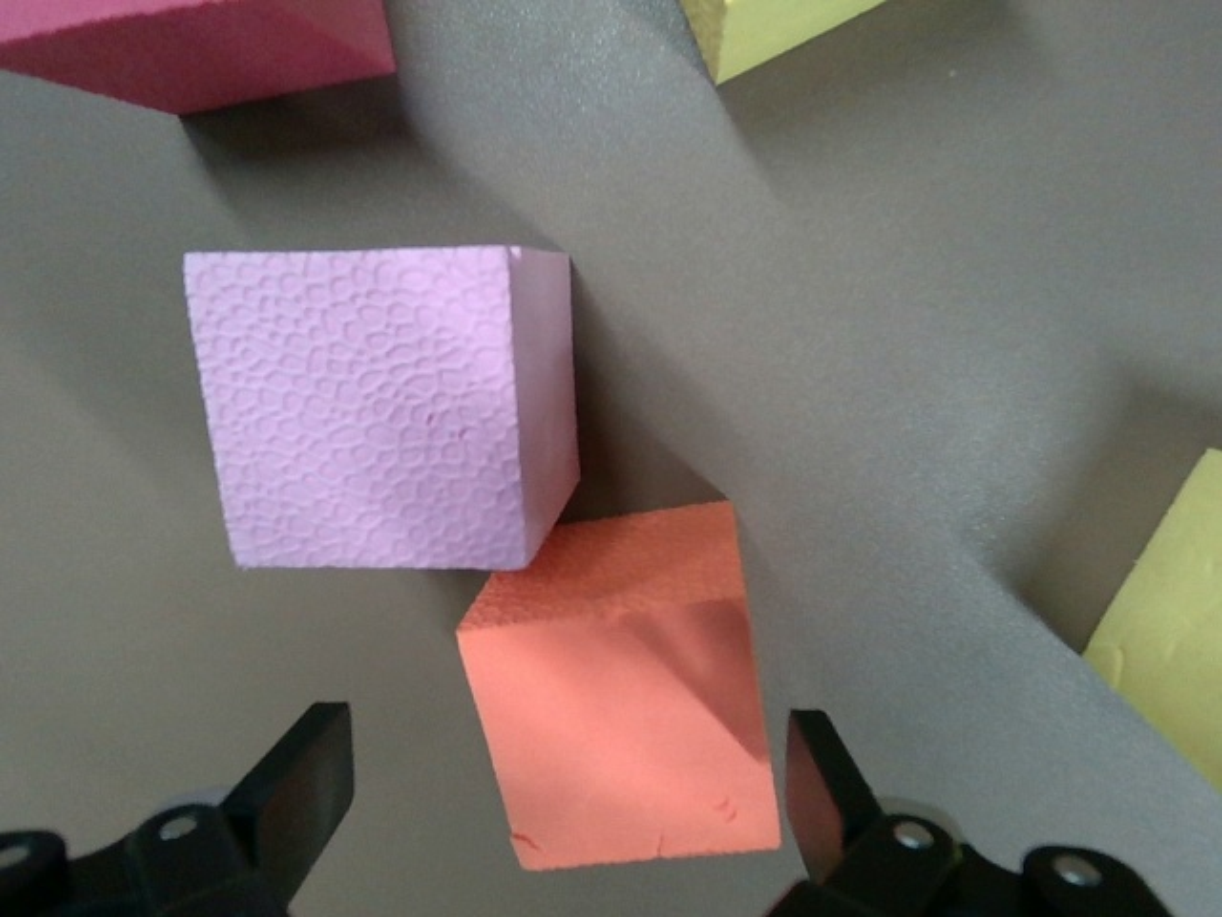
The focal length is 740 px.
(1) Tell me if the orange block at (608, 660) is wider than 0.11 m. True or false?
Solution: false
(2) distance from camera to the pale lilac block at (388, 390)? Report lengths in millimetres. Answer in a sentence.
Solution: Seen from the camera, the pale lilac block at (388, 390) lies at a depth of 132 mm.
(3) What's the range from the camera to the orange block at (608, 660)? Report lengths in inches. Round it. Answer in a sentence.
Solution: The camera sees the orange block at (608, 660) at a depth of 6 in.
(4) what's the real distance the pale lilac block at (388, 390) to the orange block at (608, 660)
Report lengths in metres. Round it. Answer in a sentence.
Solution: Between the pale lilac block at (388, 390) and the orange block at (608, 660), the distance is 0.07 m.
